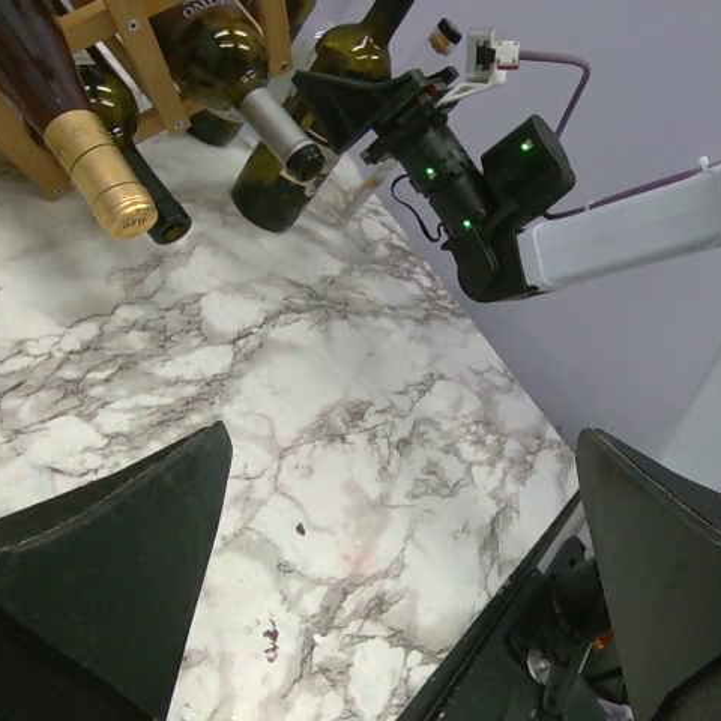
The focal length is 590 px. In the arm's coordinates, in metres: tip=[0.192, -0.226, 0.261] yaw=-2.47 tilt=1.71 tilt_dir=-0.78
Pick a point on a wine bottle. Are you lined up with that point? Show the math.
Wine bottle: pixel (211, 44)
Where the gripper would land if it went straight down: below the image
Offset right in the image ≈ -0.132 m
Offset up in the image ≈ 0.369 m
Image right, in the arm's axes = (cos(yaw), sin(yaw)) = (cos(-2.47), sin(-2.47)) = (-0.783, -0.622)
Image up, in the arm's axes = (-sin(yaw), cos(yaw)) = (0.622, -0.783)
Move = offset right × image right + offset up × image up = -0.132 × (-0.783, -0.622) + 0.369 × (0.622, -0.783) = (0.333, -0.207) m
Goal = tip + move = (0.192, -0.226) + (0.333, -0.207) = (0.525, -0.433) m
Distance to move = √(0.333² + (-0.207)²) = 0.392 m
Lined up (within 0.02 m)? 0.392 ≥ 0.02, so no
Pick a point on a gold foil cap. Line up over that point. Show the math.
Gold foil cap: pixel (78, 138)
Where the gripper would land if it went straight down: below the image
Offset right in the image ≈ -0.142 m
Offset up in the image ≈ 0.204 m
Image right, in the arm's axes = (cos(yaw), sin(yaw)) = (cos(-2.47), sin(-2.47)) = (-0.783, -0.622)
Image up, in the arm's axes = (-sin(yaw), cos(yaw)) = (0.622, -0.783)
Move = offset right × image right + offset up × image up = -0.142 × (-0.783, -0.622) + 0.204 × (0.622, -0.783) = (0.238, -0.071) m
Goal = tip + move = (0.192, -0.226) + (0.238, -0.071) = (0.430, -0.297) m
Distance to move = √(0.238² + (-0.071)²) = 0.248 m
Lined up before moving (within 0.02 m)? 0.248 ≥ 0.02, so no
